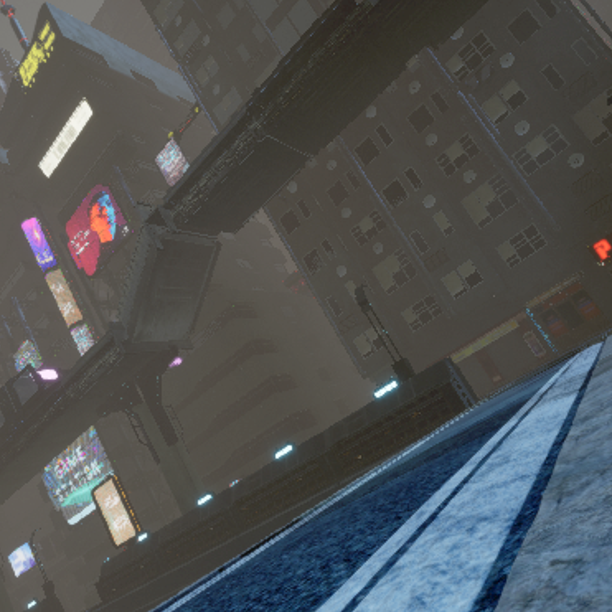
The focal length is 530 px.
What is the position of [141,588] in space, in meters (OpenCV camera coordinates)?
(-8.79, 15.01, 25.80)

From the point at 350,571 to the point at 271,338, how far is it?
3744cm

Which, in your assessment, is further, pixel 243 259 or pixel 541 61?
pixel 243 259

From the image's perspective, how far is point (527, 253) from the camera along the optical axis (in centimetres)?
2833

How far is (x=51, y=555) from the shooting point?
53942 millimetres

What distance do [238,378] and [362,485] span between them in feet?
95.4

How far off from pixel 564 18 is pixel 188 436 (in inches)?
1294

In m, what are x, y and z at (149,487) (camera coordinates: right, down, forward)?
(-13.04, 15.09, 41.33)

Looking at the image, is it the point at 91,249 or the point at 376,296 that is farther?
the point at 91,249

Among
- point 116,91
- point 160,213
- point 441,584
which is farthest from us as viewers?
point 116,91

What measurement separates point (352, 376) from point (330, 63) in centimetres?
2802

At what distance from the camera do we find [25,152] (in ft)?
157

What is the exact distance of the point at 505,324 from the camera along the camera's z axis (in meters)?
28.4

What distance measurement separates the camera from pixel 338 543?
3.14 meters

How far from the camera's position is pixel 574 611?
0.86 meters

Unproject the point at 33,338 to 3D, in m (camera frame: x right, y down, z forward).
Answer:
(-24.57, 3.07, 45.84)

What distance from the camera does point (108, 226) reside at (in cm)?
4008

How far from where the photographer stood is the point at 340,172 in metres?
33.3

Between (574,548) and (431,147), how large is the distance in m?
31.5

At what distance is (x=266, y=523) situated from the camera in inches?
867

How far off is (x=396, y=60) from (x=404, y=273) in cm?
1114

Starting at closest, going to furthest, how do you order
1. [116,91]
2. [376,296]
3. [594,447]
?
[594,447]
[376,296]
[116,91]
